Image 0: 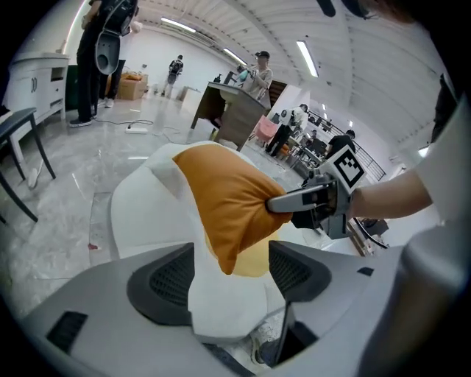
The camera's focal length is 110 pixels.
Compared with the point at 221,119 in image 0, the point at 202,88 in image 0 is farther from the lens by two hundred centimetres.
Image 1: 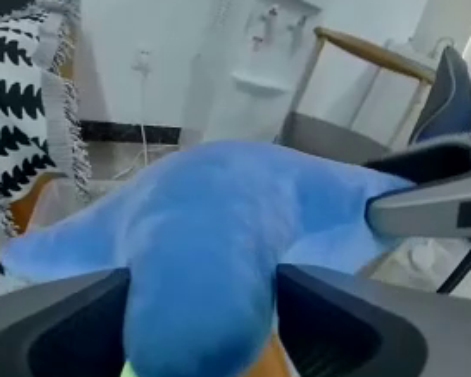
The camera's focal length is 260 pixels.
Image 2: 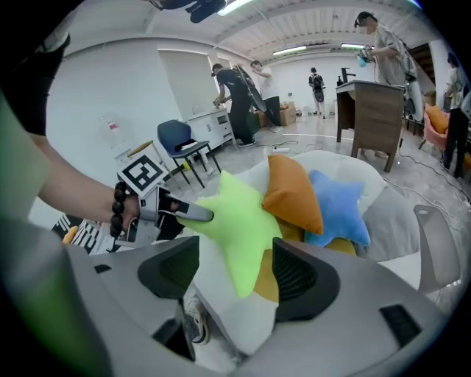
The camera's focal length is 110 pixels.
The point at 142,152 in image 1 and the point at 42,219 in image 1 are seventy-two centimetres apart.
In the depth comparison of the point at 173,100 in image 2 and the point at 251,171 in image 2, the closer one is the point at 251,171 in image 2.
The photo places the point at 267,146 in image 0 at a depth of two hundred eighty-six centimetres.
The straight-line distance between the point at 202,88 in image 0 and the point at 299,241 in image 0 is five hundred fifty-nine centimetres.
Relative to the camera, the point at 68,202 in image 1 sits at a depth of forty-three centimetres.
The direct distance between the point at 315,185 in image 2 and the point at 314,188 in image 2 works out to two centimetres.
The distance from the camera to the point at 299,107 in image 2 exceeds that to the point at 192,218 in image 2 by three hundred fifty-three centimetres.
